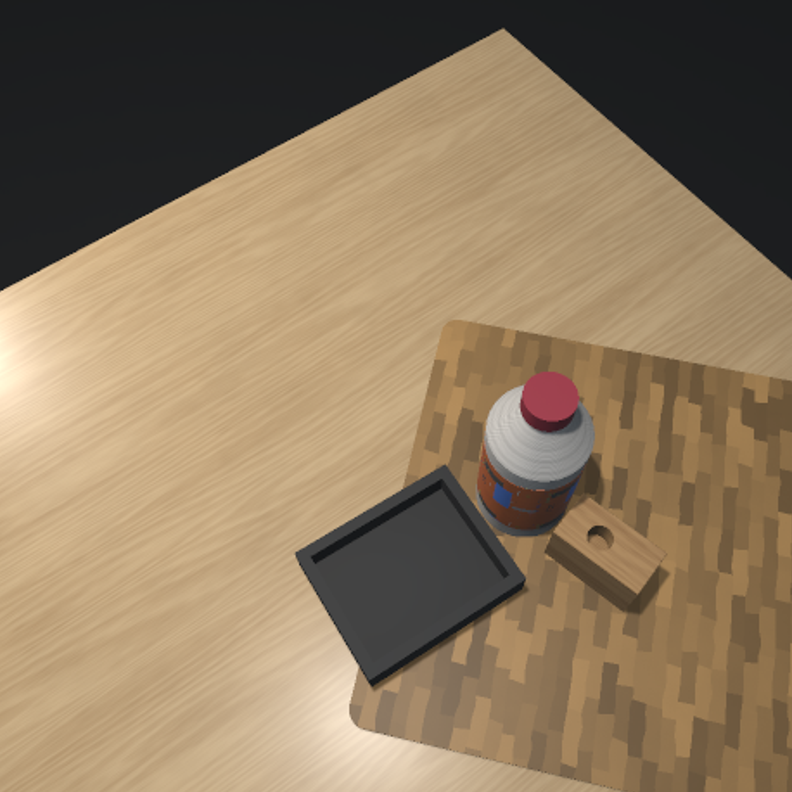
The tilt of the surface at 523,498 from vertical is 0 degrees.
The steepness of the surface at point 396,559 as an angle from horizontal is 0 degrees.
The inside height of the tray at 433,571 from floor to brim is 0.018 m.
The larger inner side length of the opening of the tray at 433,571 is 0.098 m.
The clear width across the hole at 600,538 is 0.017 m.
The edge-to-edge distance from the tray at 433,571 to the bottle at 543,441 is 0.007 m.
